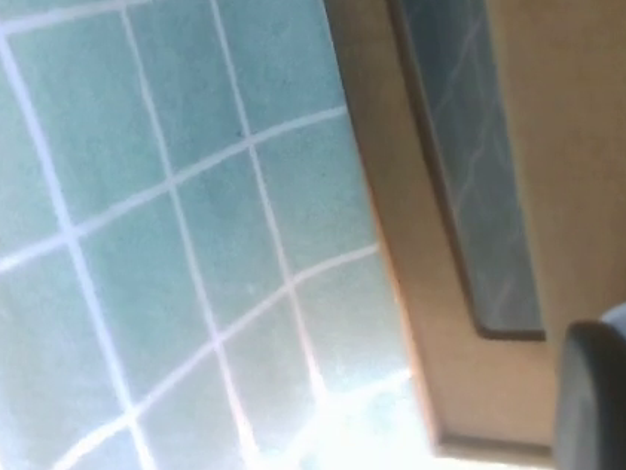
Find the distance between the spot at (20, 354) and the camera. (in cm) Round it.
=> ~20 cm
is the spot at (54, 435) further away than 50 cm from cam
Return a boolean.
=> false
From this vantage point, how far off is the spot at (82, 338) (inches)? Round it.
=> ~8 in
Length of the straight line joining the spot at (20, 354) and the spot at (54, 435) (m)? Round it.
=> ~0.02 m
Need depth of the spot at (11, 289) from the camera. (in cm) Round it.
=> ~19 cm
